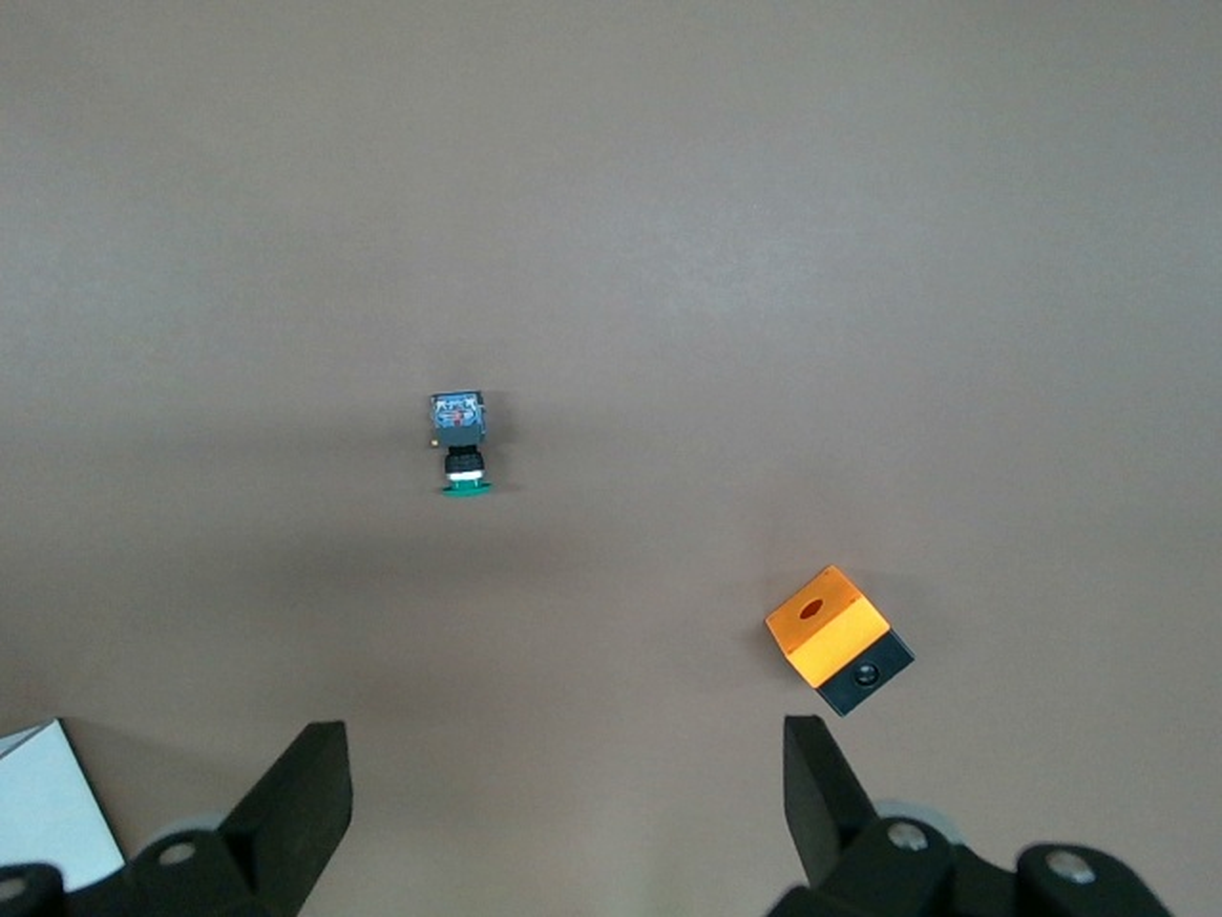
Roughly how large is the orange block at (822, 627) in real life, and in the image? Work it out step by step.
Actual span ≈ 7.0 cm
Edges: (787, 656), (863, 595)
Span in pixels = √((863 − 787)² + (656 − 595)²) = 97 px
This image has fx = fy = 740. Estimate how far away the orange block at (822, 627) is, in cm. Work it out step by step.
Depth = focal length × actual span / span in pixels = 740 × 7.0 / 97 = 53.4 cm
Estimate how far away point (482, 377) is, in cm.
57.3
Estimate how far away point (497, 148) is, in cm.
54.3
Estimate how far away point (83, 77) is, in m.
0.53
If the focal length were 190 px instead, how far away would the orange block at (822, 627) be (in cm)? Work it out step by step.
Depth = focal length × actual span / span in pixels = 190 × 7.0 / 97 = 13.7 cm
